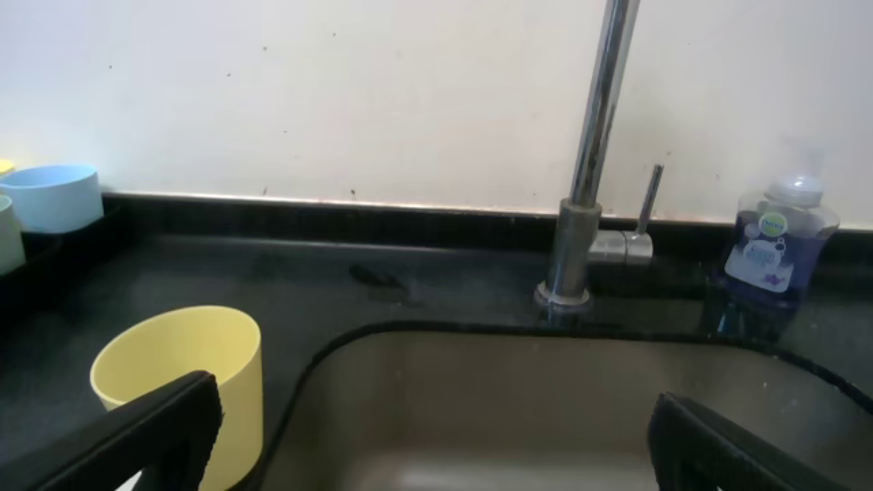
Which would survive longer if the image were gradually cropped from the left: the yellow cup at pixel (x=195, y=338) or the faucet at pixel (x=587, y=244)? the faucet
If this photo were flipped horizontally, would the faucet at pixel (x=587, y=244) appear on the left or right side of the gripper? left
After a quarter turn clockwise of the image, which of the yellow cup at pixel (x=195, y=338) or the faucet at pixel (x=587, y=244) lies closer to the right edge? the faucet
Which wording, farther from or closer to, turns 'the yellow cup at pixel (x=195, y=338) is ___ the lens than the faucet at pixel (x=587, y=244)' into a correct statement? closer to
